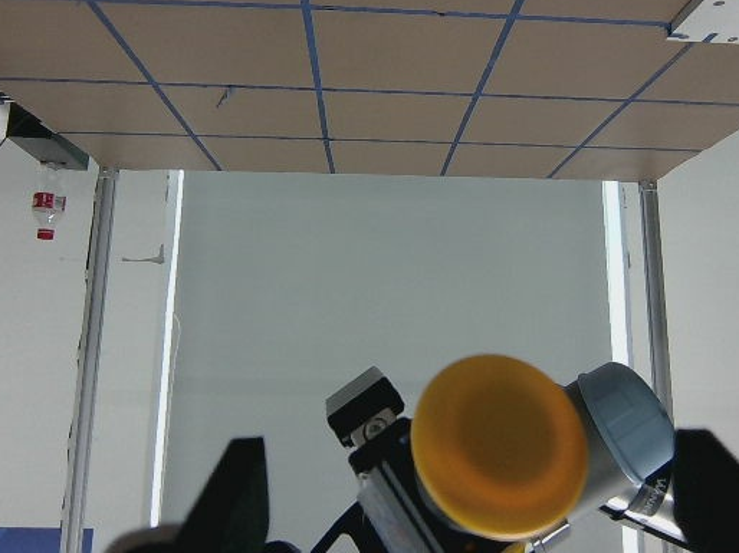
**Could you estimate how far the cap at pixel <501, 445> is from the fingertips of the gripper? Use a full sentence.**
The distance from the fingertips to the cap at pixel <501, 445> is 0.022 m.

